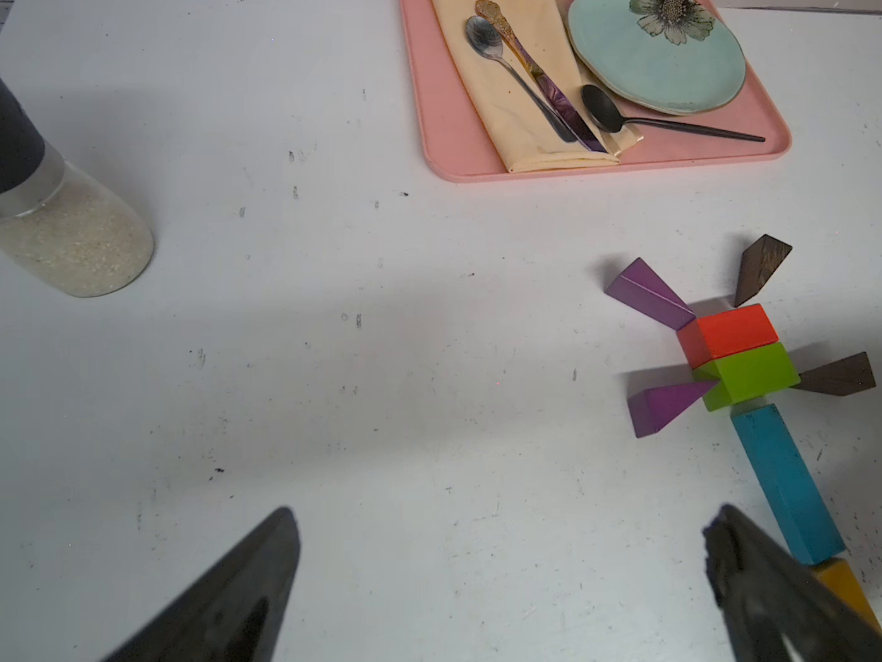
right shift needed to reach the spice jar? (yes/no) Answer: No.
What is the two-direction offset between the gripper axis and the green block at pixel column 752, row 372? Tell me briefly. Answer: Shift 17.7 centimeters to the right and 10.1 centimeters down.
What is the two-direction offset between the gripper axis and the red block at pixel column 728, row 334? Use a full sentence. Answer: The gripper should go 16.5 centimeters to the right and 8.4 centimeters down.
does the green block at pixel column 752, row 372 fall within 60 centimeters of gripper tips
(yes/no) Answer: Yes.
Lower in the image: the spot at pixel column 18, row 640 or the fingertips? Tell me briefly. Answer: The spot at pixel column 18, row 640 is lower in the image.
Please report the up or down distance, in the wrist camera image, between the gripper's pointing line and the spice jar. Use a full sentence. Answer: The up/down offset of the spice jar from the tool axis, in the gripper's own frame, is 2.0 centimeters up.
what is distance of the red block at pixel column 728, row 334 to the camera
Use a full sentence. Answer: The camera is separated from the red block at pixel column 728, row 334 by 31.2 centimeters.
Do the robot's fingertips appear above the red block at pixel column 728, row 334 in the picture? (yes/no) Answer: No.
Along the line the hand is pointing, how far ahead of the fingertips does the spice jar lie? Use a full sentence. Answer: Along the tool axis, the spice jar sits beyond the tool tip by 15.3 centimeters.
